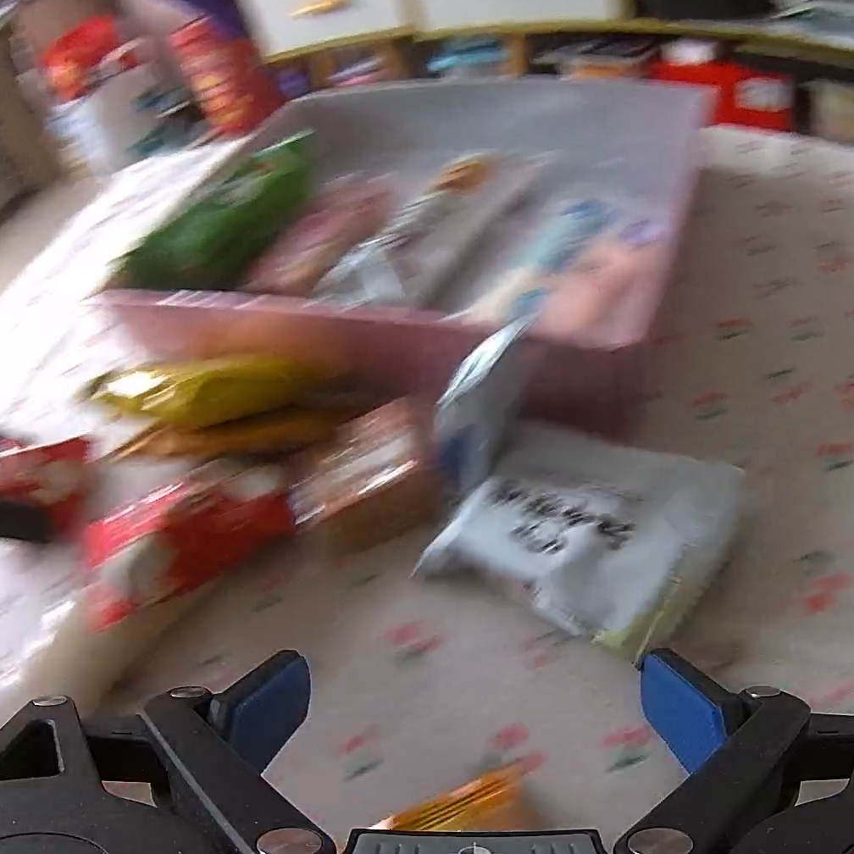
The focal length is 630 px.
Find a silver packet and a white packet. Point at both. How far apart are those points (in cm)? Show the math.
Silver packet: at (484, 406), depth ~ 17.1 cm
White packet: at (585, 541), depth ~ 16.5 cm
Difference in the image plane ~ 4.5 cm
Depth difference = 17.1 - 16.5 = 0.6 cm
Straight-line distance = sqrt(difference in the image plane**2 + depth difference**2) = sqrt(4.5**2 + 0.6**2) = 4.5 cm
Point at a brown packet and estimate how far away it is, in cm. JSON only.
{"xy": [372, 474], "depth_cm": 19.2}
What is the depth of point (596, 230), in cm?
23.5
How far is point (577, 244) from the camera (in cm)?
23.0
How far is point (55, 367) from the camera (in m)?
0.318
